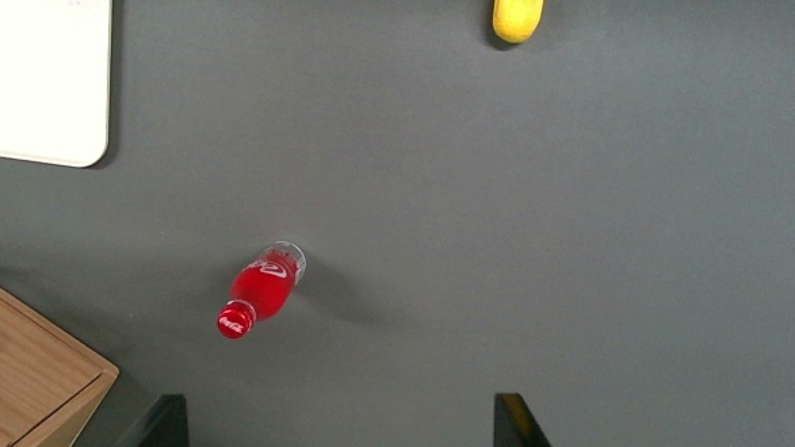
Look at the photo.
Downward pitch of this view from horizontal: 79°
